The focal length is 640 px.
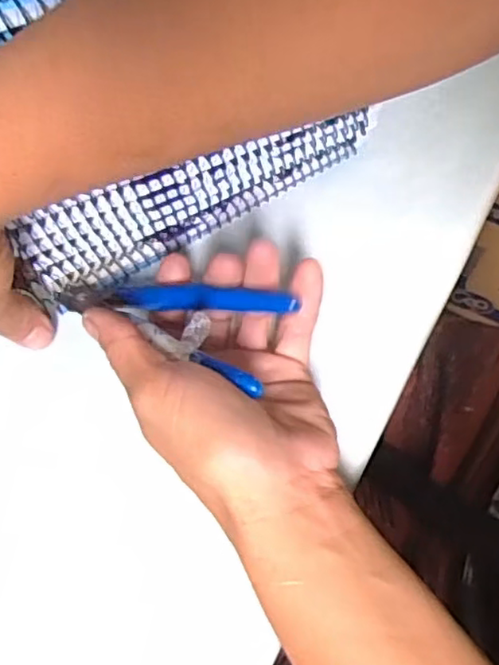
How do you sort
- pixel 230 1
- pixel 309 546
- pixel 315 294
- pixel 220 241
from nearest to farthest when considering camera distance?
pixel 230 1 < pixel 309 546 < pixel 315 294 < pixel 220 241

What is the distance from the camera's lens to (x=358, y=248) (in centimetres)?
35.7

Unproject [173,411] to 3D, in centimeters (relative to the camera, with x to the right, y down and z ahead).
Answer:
(-2.7, 2.8, 22.9)

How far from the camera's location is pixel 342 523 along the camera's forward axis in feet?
0.764

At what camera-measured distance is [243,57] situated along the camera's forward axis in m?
0.168

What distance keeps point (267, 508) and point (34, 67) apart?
15.7 centimetres

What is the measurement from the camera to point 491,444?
42.2cm

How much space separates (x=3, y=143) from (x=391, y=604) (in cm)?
19.5

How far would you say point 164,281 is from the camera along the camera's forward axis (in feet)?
0.990

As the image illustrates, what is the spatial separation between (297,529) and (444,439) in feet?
0.753

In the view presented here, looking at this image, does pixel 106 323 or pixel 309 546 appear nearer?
pixel 309 546

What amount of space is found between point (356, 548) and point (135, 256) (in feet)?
0.596

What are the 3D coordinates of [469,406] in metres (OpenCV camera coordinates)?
(0.150, 0.050, 0.438)

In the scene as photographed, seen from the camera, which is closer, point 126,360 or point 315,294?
point 126,360

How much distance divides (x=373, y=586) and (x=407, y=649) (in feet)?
0.072

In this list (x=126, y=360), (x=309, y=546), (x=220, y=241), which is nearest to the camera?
(x=309, y=546)

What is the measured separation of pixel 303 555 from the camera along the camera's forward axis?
22.2 cm

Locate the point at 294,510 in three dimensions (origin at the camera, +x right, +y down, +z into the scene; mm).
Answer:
(16, 63, 226)

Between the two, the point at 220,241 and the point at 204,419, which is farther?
the point at 220,241

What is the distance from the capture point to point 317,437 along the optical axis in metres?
0.244

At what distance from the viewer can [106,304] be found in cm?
30.3

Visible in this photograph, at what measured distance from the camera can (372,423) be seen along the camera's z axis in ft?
1.026

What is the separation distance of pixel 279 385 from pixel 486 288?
0.777m
